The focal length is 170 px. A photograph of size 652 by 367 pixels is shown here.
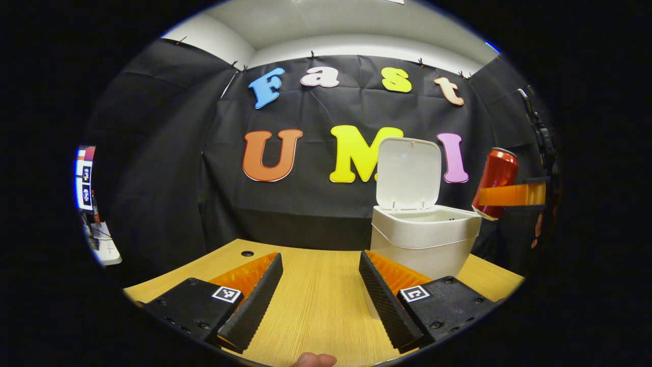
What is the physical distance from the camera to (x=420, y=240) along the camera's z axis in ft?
0.58

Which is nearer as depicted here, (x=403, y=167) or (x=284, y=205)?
(x=403, y=167)

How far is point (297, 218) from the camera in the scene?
2.162 ft

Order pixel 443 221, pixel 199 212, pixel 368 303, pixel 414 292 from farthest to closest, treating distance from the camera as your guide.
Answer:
pixel 199 212
pixel 368 303
pixel 443 221
pixel 414 292

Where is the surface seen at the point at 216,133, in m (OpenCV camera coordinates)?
(-0.559, -0.323, 0.674)

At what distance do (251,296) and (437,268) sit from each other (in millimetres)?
254

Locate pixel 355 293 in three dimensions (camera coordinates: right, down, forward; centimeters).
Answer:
(8.1, 30.8, 33.1)

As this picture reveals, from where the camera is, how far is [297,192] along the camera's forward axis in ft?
2.22

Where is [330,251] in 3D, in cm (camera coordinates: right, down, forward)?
(2.6, 28.7, 60.2)

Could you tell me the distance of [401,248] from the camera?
0.636 feet

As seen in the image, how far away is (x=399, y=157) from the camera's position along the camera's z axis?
0.35 metres

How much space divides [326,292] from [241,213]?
54.2 cm

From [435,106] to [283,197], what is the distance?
0.95 m

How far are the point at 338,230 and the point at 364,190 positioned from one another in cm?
21.8

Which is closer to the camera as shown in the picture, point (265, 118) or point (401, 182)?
point (401, 182)

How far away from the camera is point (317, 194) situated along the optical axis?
67.1cm

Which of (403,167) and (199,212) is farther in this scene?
(199,212)

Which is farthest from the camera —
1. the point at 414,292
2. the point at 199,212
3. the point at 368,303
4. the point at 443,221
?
the point at 199,212

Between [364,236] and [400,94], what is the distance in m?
0.85

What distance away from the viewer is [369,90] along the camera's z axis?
0.69 m

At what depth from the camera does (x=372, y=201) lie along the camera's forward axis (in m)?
0.66

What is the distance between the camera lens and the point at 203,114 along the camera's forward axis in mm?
614

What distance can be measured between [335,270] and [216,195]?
2.181 ft
